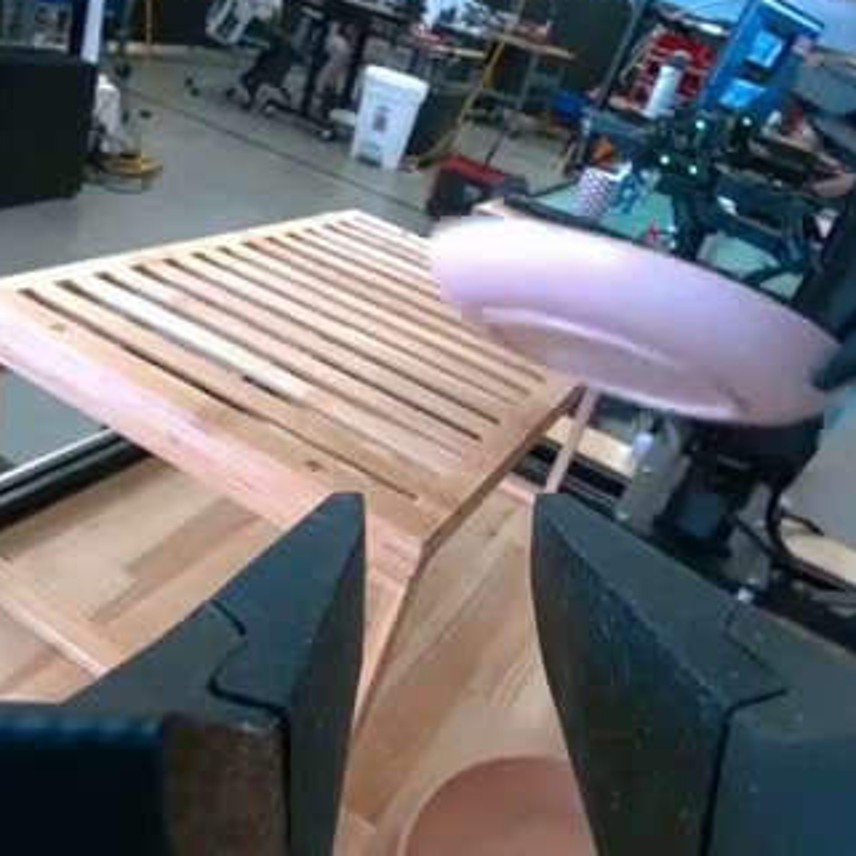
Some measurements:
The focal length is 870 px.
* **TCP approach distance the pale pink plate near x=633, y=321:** 21cm.
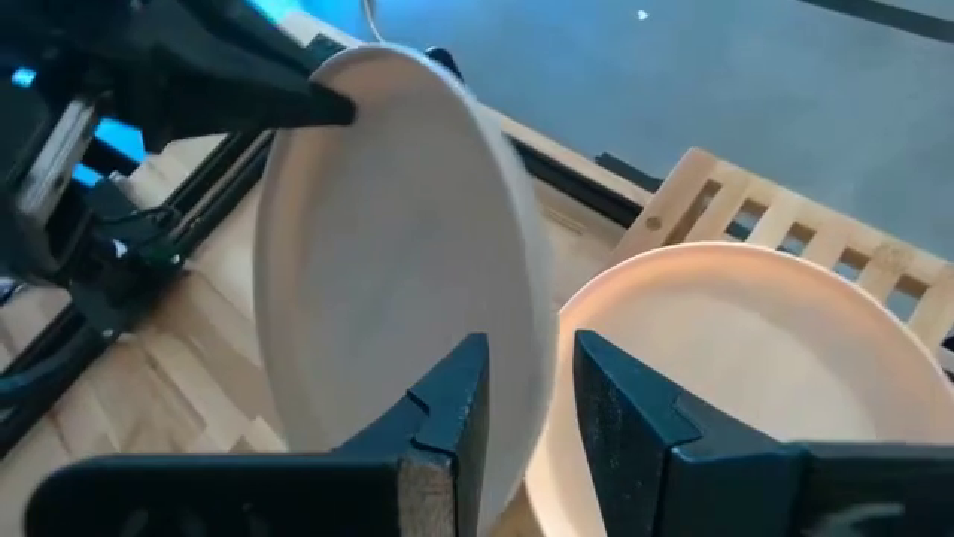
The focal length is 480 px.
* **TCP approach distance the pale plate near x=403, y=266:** 9cm.
